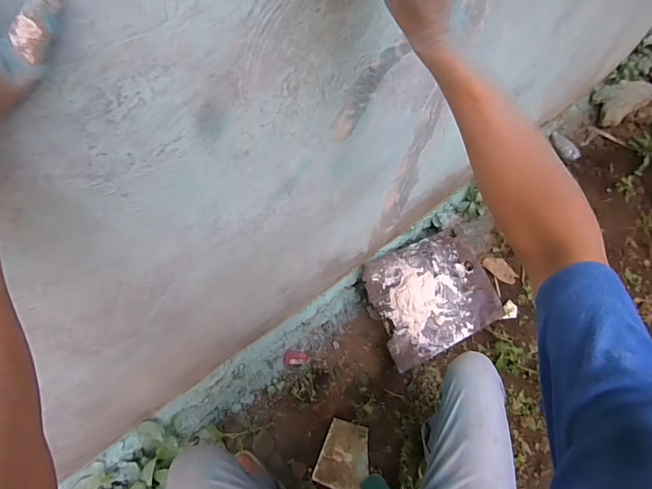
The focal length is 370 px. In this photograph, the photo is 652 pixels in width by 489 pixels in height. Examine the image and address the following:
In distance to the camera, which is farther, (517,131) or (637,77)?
(637,77)

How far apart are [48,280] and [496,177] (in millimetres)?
516

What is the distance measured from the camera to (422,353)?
1.134 meters

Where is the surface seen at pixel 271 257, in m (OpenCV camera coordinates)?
(-0.109, 0.028, 0.768)

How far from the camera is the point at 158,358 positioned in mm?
798

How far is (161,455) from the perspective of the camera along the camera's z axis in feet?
3.253

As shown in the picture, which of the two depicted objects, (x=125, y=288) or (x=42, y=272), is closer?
(x=42, y=272)

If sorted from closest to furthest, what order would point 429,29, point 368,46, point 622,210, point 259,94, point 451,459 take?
point 429,29 → point 259,94 → point 368,46 → point 451,459 → point 622,210

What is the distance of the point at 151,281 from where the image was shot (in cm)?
58.1

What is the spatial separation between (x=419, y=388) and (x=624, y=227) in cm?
104.5

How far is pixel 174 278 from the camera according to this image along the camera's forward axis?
610mm

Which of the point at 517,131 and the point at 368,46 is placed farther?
the point at 368,46

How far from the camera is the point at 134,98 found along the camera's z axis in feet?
1.162

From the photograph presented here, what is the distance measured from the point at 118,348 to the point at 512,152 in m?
0.678

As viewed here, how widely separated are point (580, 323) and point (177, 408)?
3.507 feet

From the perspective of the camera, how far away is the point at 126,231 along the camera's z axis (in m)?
0.473

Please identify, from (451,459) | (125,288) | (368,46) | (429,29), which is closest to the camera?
(429,29)

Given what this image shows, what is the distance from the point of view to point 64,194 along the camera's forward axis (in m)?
0.385

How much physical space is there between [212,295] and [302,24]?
503 millimetres

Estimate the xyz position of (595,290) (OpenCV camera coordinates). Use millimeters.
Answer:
(215, 37, 277)

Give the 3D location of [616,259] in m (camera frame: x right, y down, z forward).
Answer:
(1.079, 0.057, 1.287)

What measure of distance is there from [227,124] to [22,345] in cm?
29.5

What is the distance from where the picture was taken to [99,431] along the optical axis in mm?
896
